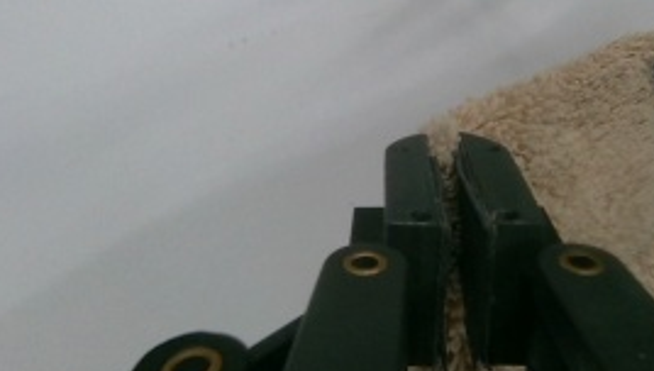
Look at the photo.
closer to camera: the surface at (323, 93) or the surface at (567, 145)? Answer in a sentence.
The surface at (567, 145) is closer.
How much distance lies between the surface at (211, 281) and the surface at (567, 145), point to point? [m] Tell me briefly.
Roughly 0.119 m.
nearer the camera? the surface at (603, 291) or the surface at (69, 137)
Answer in a sentence.
I'd say the surface at (603, 291).
So how far away from us is the surface at (318, 137) in this picture? [m] Tell me briefly.
About 0.215 m from the camera.
Does the surface at (211, 281) or the surface at (516, 264) sit farther from the camera? Tell me briefly.
Farther: the surface at (211, 281)
